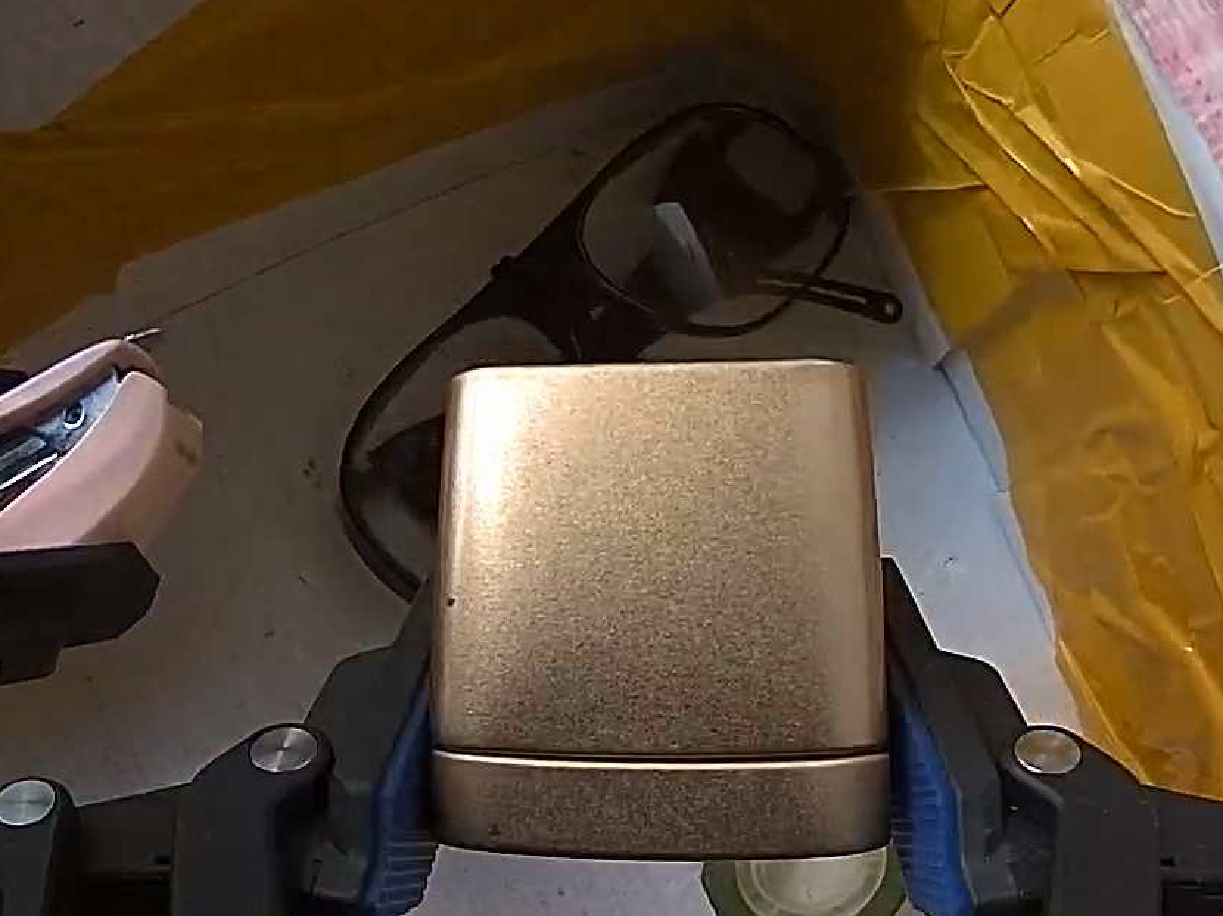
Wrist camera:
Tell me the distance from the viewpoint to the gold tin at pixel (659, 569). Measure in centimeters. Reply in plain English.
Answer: The gold tin at pixel (659, 569) sits 8.7 cm from the camera.
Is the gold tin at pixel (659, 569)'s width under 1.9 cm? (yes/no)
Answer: No.
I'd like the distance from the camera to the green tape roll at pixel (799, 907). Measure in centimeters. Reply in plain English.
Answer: In camera coordinates, the green tape roll at pixel (799, 907) has a depth of 17.3 cm.
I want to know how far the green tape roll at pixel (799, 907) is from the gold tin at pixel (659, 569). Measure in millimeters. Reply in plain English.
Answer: The real-world distance between the green tape roll at pixel (799, 907) and the gold tin at pixel (659, 569) is approximately 138 mm.
